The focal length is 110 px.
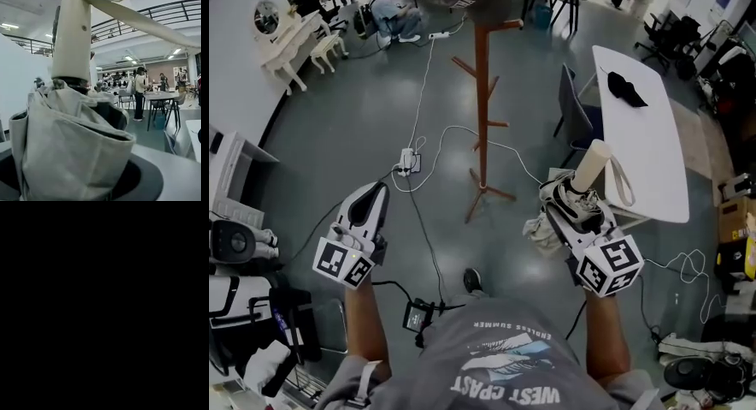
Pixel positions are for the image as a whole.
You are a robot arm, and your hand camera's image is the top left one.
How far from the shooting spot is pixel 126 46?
11.605ft

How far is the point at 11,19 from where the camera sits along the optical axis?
3.879 metres

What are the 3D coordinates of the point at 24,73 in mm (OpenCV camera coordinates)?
(-2075, -722, 2467)

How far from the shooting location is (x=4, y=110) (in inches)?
78.51

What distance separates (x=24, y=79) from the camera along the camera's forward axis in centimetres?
250.8

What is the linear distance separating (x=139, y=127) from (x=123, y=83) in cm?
221.3

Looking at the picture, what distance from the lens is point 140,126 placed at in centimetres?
271.8

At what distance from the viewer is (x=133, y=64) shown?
6379mm

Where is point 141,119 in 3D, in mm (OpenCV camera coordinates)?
(1093, 507, 3023)

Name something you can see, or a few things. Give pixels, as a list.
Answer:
- pale grey folded cloth umbrella (70, 142)

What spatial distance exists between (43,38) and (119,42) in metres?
5.843

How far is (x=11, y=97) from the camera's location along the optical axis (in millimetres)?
2180

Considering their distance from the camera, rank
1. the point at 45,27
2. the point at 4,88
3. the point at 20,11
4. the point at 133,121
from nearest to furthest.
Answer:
the point at 4,88 < the point at 133,121 < the point at 20,11 < the point at 45,27

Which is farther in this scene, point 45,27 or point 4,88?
point 45,27

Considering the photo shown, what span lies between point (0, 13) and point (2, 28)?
3.601 feet

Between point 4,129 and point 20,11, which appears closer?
point 4,129

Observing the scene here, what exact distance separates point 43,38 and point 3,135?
712.3cm

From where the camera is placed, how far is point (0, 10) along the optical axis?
9.599 feet
